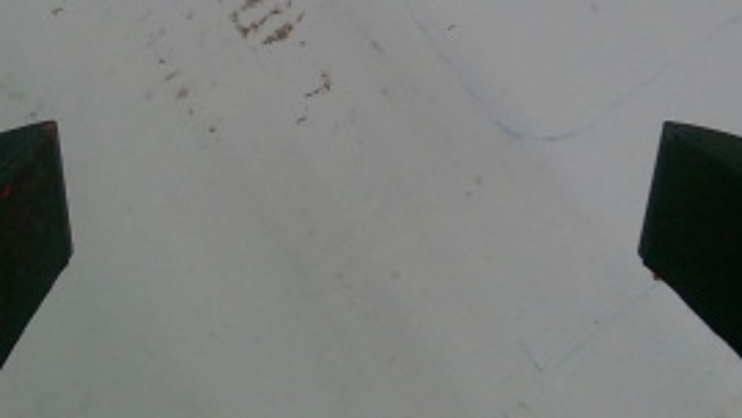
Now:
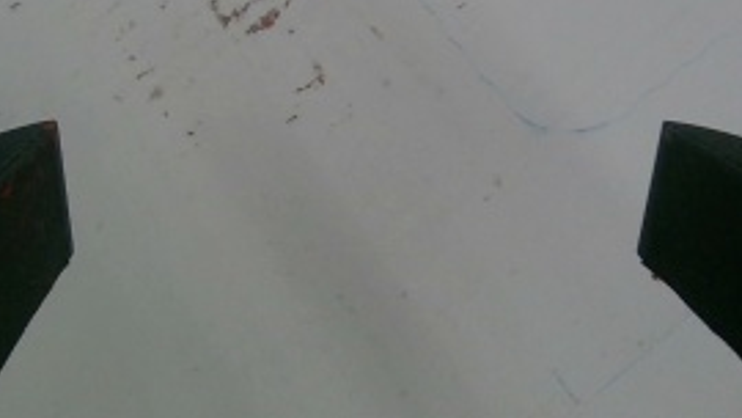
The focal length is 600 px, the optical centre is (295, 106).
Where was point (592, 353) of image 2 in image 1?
[555, 329]
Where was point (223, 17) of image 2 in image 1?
[243, 29]
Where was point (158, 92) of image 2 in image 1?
[183, 92]
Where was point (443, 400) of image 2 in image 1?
[427, 366]
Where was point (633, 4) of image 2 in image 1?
[600, 30]
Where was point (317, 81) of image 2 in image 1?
[324, 87]
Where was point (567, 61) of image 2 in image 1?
[541, 78]
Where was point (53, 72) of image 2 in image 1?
[91, 71]
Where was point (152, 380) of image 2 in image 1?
[174, 344]
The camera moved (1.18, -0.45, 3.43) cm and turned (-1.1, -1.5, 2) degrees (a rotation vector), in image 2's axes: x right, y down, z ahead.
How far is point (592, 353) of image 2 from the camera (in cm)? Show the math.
In image 1: (555, 329)
Lens distortion: small
With the camera's turn undone = (555, 329) rotated by (1.1, 1.5, -2) degrees = (580, 309)
Disparity in y = 309 - 353 = -44 px
Pixels from centre = 309 - 106 = 203 px
Depth = (focal length * move down - pixels from centre * move ahead) / disparity = (600 * (-0.45) - 203 * 3.43) / (-44) = (-270 - 696.29) / (-44) = -966.29 / (-44) = 22.0 cm
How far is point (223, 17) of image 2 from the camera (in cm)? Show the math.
In image 1: (243, 29)
Lens distortion: small
With the camera's turn undone = (243, 29) rotated by (1.1, 1.5, -2) degrees = (256, 19)
Disparity in x = 256 - 223 = 33 px
Pixels from centre = 256 - 295 = -39 px
Depth = (focal length * move right - pixels from centre * move ahead) / disparity = (600 * 1.18 - (-39) * 3.43) / 33 = (708 - (-133.77)) / 33 = 841.77 / 33 = 25.5 cm
